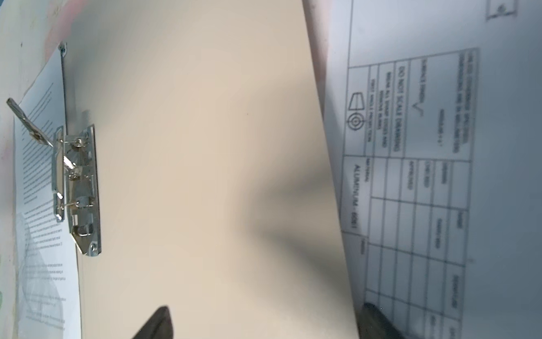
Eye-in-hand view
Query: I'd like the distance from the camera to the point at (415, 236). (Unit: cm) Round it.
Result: 9cm.
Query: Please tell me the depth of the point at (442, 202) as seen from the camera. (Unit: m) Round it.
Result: The point at (442, 202) sits about 0.09m away.
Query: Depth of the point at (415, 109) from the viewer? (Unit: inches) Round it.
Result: Its depth is about 4in.
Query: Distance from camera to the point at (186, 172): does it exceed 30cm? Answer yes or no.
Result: no
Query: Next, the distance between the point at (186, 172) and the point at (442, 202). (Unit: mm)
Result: 119mm
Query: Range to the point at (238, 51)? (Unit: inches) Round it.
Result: The camera is 5in from the point at (238, 51).
